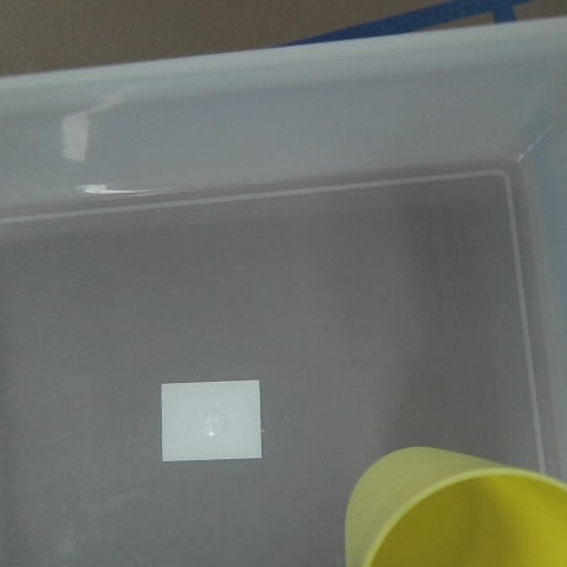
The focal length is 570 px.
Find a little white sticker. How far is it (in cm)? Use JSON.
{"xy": [209, 417], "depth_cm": 25.8}
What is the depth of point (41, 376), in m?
0.26
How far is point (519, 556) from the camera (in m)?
0.21
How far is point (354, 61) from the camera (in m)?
0.17
